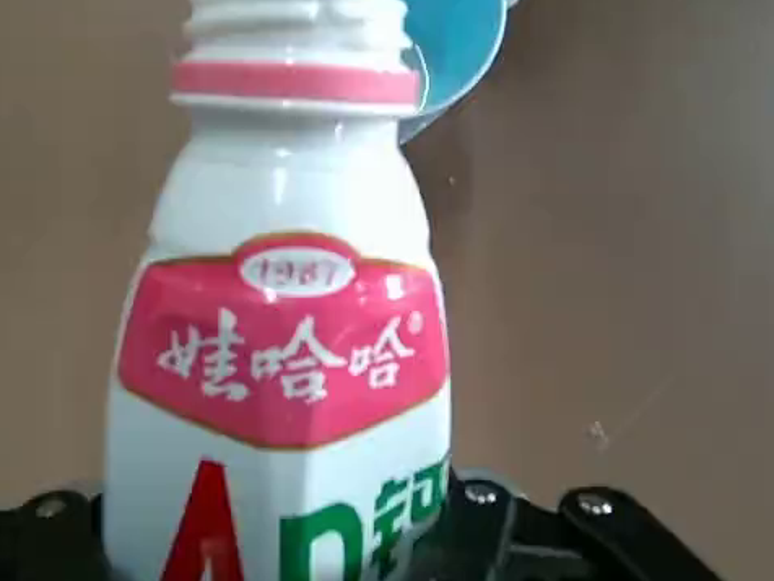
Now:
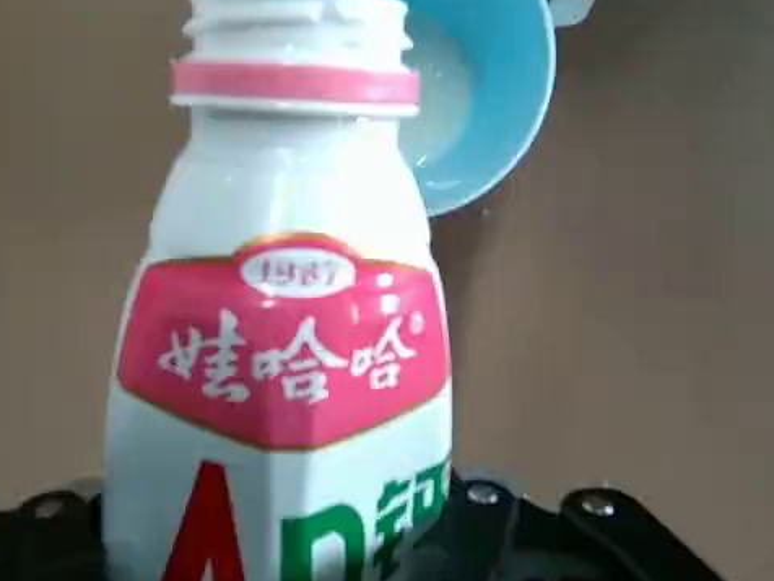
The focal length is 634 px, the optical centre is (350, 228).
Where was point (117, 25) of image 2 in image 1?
[120, 46]
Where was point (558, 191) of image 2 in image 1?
[515, 158]
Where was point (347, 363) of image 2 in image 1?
moved
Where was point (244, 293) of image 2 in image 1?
moved
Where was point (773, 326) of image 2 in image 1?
[715, 259]
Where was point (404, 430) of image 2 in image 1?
moved
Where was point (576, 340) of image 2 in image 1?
[552, 289]
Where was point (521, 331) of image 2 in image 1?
[502, 285]
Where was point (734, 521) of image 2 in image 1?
[722, 448]
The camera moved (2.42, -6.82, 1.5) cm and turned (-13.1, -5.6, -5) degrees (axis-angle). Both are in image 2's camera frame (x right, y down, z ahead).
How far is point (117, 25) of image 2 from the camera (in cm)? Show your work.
Same point in image 1: (120, 46)
Lens distortion: small
Without the rotation = (120, 46) rotated by (13.1, 5.6, 5) degrees = (193, -135)
Disparity in y = -135 - 25 = -160 px
Pixels from centre = -135 - 228 = -363 px
Depth = (focal length * move down - pixels from centre * move ahead) / disparity = (634 * (-6.82) - (-363) * 1.5) / (-160) = (-4323.88 - (-544.5)) / (-160) = -3779.38 / (-160) = 23.6 cm
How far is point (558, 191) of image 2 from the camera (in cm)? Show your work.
Same point in image 1: (515, 158)
Lens distortion: small
Without the rotation = (515, 158) rotated by (13.1, 5.6, 5) degrees = (607, 19)
Disparity in y = 19 - 191 = -172 px
Pixels from centre = 19 - 228 = -209 px
Depth = (focal length * move down - pixels from centre * move ahead) / disparity = (634 * (-6.82) - (-209) * 1.5) / (-172) = (-4323.88 - (-313.5)) / (-172) = -4010.38 / (-172) = 23.3 cm
